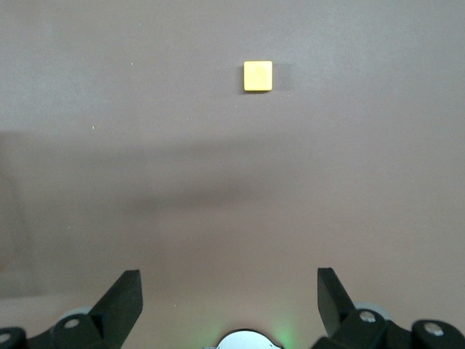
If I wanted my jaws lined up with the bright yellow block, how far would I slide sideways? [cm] right 3.1
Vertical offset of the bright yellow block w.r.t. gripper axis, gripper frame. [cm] up 16.9
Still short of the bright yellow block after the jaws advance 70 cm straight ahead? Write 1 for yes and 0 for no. 0
